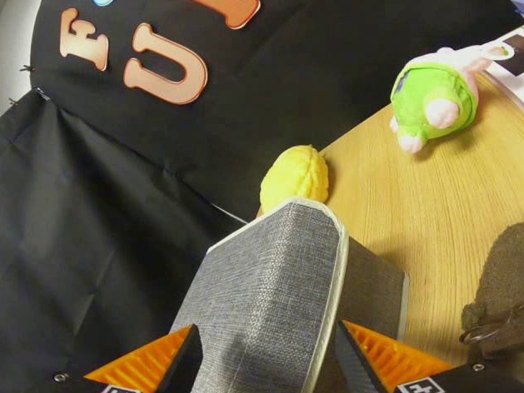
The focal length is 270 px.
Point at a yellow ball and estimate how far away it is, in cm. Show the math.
Position in the image: (296, 176)
Opposite edges: (262, 182), (327, 170)
Apparent span = sqrt((327 - 262)^2 + (182 - 170)^2) = 66 px
Actual span ≈ 12.6 cm
Depth = focal length * actual span / apparent span = 270 * 12.6 / 66 = 51.5 cm
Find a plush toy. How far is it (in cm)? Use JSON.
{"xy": [434, 92], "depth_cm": 22.9}
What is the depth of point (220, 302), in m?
0.21
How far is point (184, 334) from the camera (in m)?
0.13
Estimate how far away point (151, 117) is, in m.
0.87
